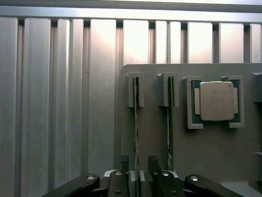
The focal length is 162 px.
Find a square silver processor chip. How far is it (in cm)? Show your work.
Pixel: (216, 101)
Edge pixels: (217, 81), (217, 120)
Apparent span = 120 - 81 = 39 px
True span ~ 4.3 cm
Depth = focal length * true span / apparent span = 162 * 4.3 / 39 = 17.9 cm
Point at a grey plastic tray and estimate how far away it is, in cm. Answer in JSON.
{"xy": [213, 156], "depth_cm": 18.8}
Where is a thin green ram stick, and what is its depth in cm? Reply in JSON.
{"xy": [136, 123], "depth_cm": 17.4}
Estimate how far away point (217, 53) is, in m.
0.202
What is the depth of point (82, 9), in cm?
19.6
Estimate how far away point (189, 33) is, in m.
0.199
